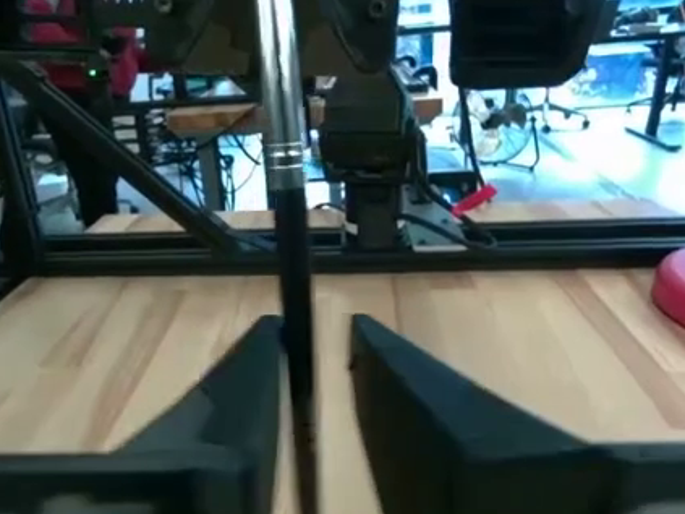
The depth at the spot at (523, 388) is 35.3 cm.
The spot at (533, 33) is at a depth of 17.3 cm.
The segment joining the spot at (523, 388) and the spot at (444, 263) has a length of 17.1 cm.
